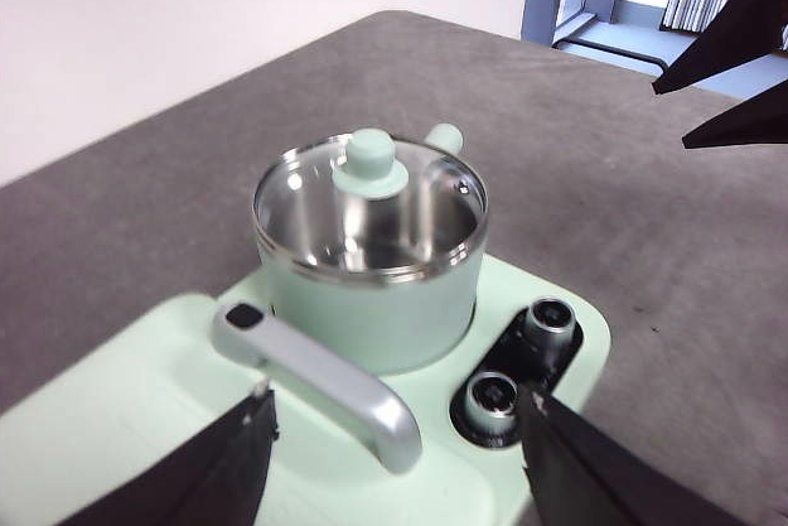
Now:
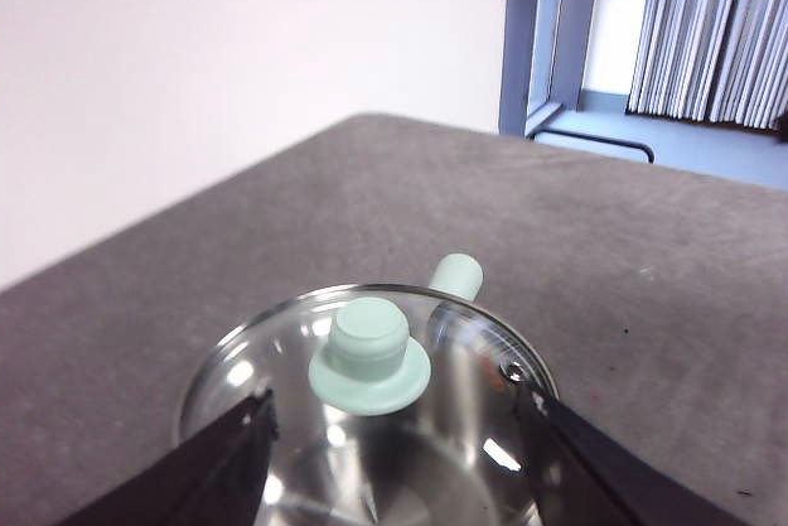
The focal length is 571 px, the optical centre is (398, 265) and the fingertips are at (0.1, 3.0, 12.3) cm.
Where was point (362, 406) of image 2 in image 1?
[363, 193]
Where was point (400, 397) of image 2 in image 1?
[387, 190]
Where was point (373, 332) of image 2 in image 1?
[372, 148]
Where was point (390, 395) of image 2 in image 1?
[381, 188]
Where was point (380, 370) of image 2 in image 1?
[375, 172]
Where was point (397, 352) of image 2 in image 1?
[387, 162]
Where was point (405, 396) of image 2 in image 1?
[390, 189]
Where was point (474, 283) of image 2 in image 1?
[456, 146]
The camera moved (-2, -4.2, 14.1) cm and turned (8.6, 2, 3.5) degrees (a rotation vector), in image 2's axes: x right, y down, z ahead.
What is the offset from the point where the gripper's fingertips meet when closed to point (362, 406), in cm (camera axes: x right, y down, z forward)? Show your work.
In image 1: (363, 193)
Lens distortion: small
With the camera's turn undone = (363, 193) rotated by (-8.6, -2, -3.5) degrees = (342, 282)
Disparity in y = 282 − 406 = -124 px
Pixels from centre = 282 − 265 = 17 px
Depth = (focal length × move down − pixels from centre × move ahead) ÷ disparity = (571 × (-4.2) − 17 × 14.1) ÷ (-124) = (-2398.2 − 239.7) ÷ (-124) = -2637.9 ÷ (-124) = 21.3 cm
Right of the camera = (x − centre x) × depth ÷ focal length = (362 − 398) × 21.3 ÷ 571 = -1.3 cm
Down from the camera = (y − centre y) × depth ÷ focal length = (406 − 265) × 21.3 ÷ 571 = 5.3 cm
Offset = (right, down, depth) − fingertips = (-1.3, 5.3, 21.3) − (0.1, 3.0, 12.3) = (-1.4, 2.3, 9.0) cm
Between the fingers? no
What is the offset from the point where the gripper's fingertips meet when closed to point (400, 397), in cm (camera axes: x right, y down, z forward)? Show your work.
In image 1: (387, 190)
Lens distortion: small
With the camera's turn undone = (387, 190) rotated by (-8.6, -2, -3.5) degrees = (365, 277)
Disparity in y = 277 − 397 = -120 px
Pixels from centre = 277 − 265 = 12 px
Depth = (focal length × move down − pixels from centre × move ahead) ÷ disparity = (571 × (-4.2) − 12 × 14.1) ÷ (-120) = (-2398.2 − 169.2) ÷ (-120) = -2567.4 ÷ (-120) = 21.4 cm
Right of the camera = (x − centre x) × depth ÷ focal length = (400 − 398) × 21.4 ÷ 571 = 0.1 cm
Down from the camera = (y − centre y) × depth ÷ focal length = (397 − 265) × 21.4 ÷ 571 = 4.9 cm
Offset = (right, down, depth) − fingertips = (0.1, 4.9, 21.4) − (0.1, 3.0, 12.3) = (0.0, 1.9, 9.1) cm
Between the fingers? no
